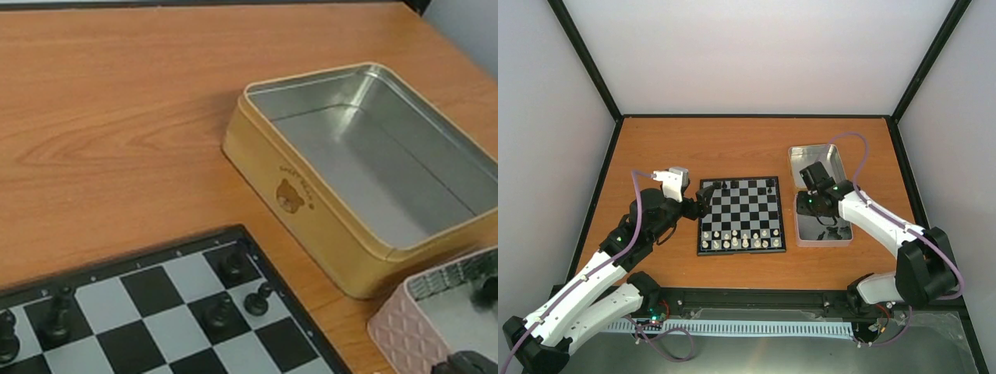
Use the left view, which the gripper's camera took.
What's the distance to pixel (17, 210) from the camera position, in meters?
0.426 meters

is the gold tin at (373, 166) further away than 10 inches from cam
yes

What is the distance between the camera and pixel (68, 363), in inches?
13.7 inches

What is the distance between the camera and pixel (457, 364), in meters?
0.094 meters

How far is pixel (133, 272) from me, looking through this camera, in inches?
16.0 inches

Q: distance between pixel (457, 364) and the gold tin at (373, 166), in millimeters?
518 millimeters

